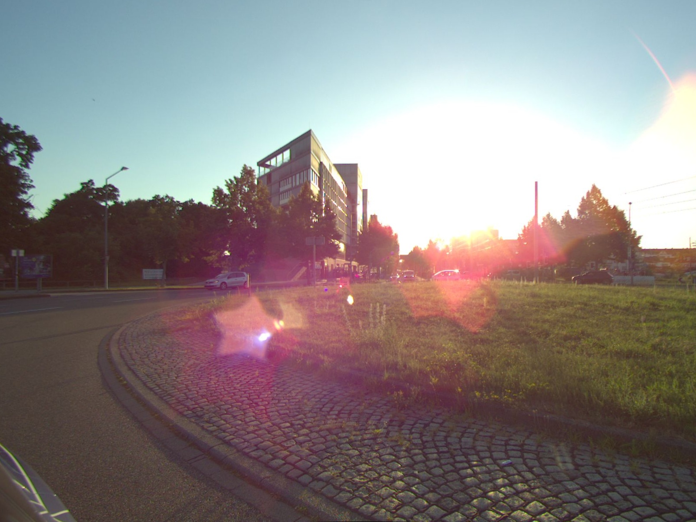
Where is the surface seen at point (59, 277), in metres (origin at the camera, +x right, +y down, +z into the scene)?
(-32.69, 1.85, 50.96)

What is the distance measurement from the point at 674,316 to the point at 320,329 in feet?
25.1

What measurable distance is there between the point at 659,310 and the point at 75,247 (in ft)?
184

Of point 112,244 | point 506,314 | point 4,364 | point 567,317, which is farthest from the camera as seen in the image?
point 112,244

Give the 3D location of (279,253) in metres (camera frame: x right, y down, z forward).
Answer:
(-7.57, -0.77, 49.15)

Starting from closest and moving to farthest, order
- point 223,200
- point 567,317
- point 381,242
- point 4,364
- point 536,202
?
point 4,364 < point 567,317 < point 536,202 < point 223,200 < point 381,242

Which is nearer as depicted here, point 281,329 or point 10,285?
point 281,329

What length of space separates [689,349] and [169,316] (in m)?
12.8

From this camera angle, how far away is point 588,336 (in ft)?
23.3

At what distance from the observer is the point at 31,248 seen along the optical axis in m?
48.6

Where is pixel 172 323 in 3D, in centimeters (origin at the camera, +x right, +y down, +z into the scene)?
(-449, 157, 1141)

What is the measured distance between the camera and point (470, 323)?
29.5 ft

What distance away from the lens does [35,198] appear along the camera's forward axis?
4804 cm

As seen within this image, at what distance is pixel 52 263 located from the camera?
166ft

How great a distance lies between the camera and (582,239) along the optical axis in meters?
67.1

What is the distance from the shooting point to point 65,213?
2434 inches

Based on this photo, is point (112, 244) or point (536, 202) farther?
point (112, 244)

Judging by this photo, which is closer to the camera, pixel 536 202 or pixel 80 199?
pixel 536 202

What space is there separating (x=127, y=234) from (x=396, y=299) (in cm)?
6940

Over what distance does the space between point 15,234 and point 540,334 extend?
48.7 meters

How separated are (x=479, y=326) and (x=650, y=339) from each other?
9.49 ft

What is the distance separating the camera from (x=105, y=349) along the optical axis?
810 cm

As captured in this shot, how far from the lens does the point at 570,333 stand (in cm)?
706
